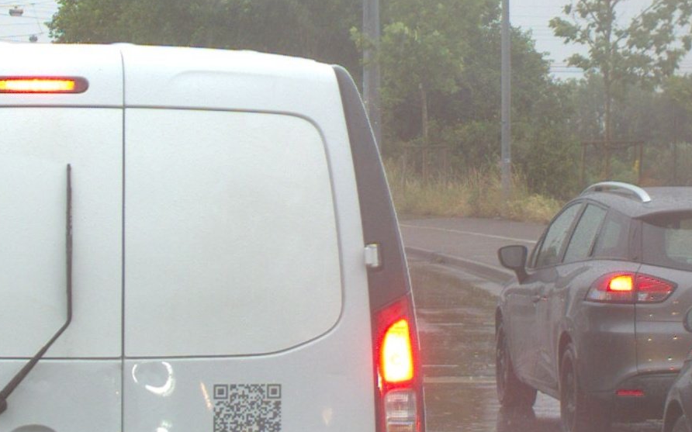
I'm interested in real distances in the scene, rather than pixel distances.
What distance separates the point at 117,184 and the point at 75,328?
33 centimetres

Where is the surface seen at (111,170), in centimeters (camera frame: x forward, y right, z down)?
(579, -51, -10)

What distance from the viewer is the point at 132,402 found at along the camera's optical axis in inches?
227

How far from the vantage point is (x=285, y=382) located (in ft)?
19.1

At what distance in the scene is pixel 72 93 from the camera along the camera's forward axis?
5830 mm

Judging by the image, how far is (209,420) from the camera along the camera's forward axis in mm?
5781

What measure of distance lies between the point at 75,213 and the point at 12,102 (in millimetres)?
283

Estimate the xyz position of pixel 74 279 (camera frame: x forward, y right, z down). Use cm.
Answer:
(575, -59, 14)

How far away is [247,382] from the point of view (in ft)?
19.0

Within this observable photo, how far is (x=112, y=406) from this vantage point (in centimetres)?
573

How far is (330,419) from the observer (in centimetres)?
579

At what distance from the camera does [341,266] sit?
5861 mm

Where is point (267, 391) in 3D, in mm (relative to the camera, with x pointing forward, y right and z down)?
(5812, -173, 381)

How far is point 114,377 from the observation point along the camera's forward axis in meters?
5.75

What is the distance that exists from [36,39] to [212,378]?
32.6 inches
